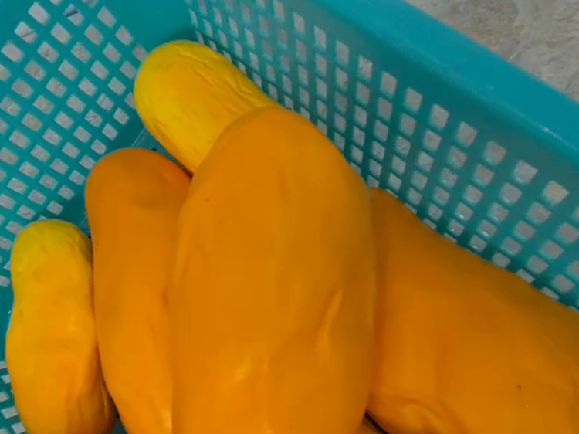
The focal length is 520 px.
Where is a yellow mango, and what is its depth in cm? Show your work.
Pixel: (194, 93)
Edges: (153, 135), (230, 61)
Size in the image = √((230 - 153)² + (135 - 61)²) = 107 px
Actual size ≈ 5.1 cm
Distance from the camera = focal length · actual size / size in the image = 520 · 5.1 / 107 = 24.8 cm
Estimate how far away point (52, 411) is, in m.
0.255
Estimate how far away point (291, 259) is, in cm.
16.8
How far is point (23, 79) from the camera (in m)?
0.260
